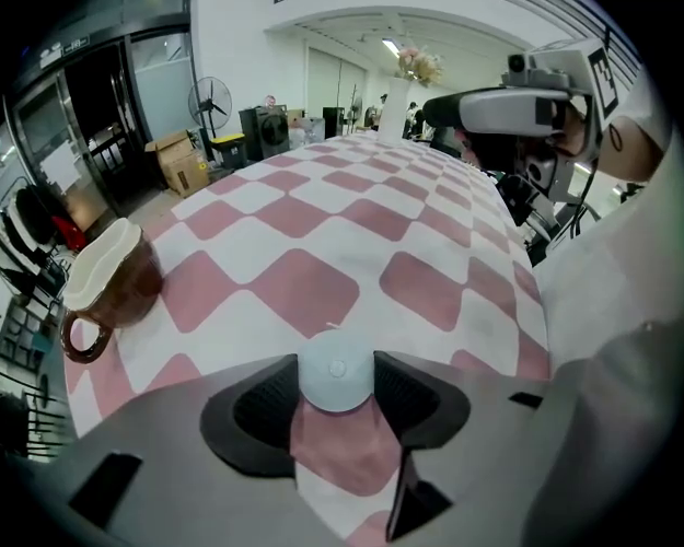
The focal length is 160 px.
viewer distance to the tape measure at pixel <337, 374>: 9.1cm.
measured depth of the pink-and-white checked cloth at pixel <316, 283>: 14.1cm.
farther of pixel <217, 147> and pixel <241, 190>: Pixel <217, 147>.
